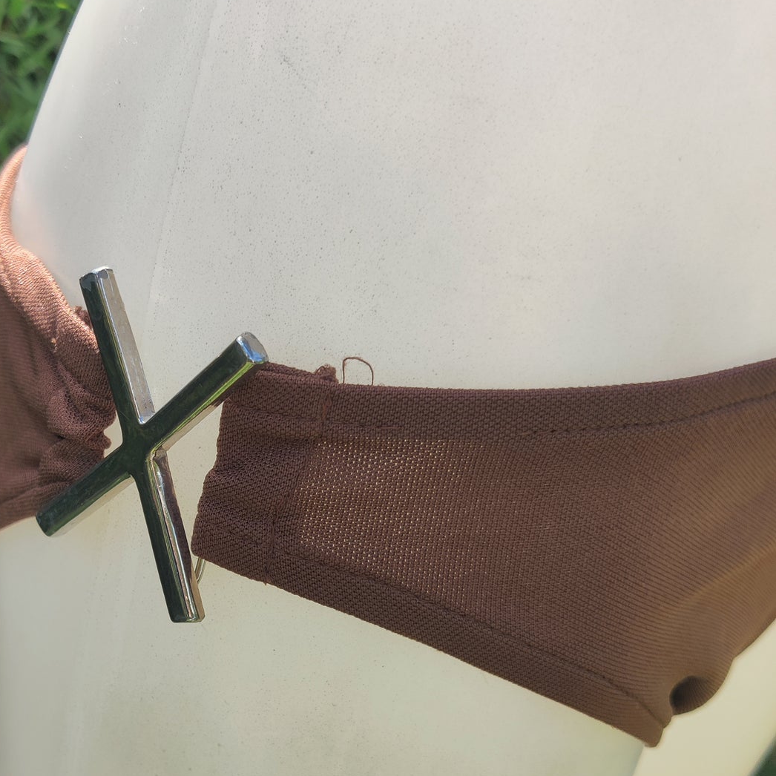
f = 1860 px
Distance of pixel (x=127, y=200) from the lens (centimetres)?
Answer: 34.3
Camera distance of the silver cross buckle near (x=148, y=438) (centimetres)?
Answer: 32.4
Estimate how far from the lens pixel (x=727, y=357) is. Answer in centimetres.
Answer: 33.2
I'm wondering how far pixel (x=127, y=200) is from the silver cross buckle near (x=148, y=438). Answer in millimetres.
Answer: 49
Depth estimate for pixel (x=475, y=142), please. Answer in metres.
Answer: 0.314
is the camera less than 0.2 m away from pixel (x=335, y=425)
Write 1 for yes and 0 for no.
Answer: 0
